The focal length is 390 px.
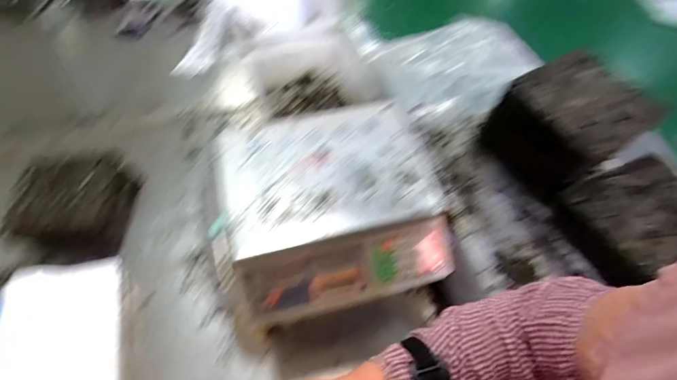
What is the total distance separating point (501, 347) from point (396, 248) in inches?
9.33

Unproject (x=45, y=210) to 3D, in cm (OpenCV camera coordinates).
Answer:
(-55.2, 3.9, 72.7)

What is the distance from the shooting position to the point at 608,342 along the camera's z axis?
0.267m

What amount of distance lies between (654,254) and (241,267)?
1.984 feet

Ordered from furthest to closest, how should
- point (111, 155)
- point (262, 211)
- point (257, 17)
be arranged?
1. point (257, 17)
2. point (111, 155)
3. point (262, 211)

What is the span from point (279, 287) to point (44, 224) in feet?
1.644

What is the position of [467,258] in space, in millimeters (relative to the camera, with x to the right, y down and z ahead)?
(217, 116, 650)

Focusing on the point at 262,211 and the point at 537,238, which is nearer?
the point at 262,211

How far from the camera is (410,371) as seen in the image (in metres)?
0.365

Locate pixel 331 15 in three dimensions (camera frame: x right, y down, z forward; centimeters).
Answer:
(-2.1, -51.5, 113.9)

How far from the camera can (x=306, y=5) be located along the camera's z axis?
1153mm

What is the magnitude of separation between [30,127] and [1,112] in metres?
0.138

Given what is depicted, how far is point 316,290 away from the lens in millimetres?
576

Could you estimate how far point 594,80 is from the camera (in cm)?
64.9

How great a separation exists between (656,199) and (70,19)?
5.250ft

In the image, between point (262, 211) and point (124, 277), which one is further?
point (124, 277)

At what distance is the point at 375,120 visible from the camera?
64.5 centimetres

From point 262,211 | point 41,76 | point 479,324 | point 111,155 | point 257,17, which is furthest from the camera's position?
point 41,76

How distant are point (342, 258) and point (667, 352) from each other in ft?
1.318

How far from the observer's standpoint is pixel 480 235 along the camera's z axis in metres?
0.664

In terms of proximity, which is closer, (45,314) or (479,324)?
(479,324)

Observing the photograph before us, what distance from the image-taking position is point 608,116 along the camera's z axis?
612 millimetres

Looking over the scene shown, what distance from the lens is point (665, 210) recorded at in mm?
606
